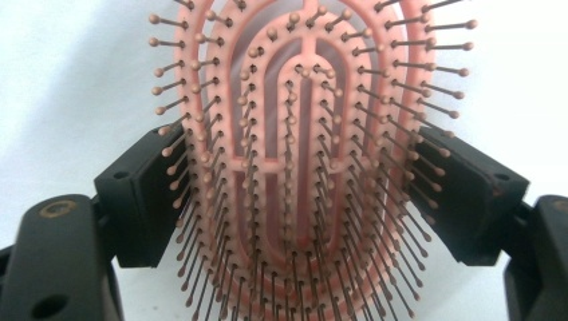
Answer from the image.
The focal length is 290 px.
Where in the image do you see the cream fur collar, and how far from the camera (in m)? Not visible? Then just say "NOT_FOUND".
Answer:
NOT_FOUND
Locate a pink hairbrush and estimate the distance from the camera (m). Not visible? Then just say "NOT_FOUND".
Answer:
304,154, 0.09 m
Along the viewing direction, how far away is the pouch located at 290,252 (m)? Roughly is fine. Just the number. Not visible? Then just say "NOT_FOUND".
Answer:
NOT_FOUND
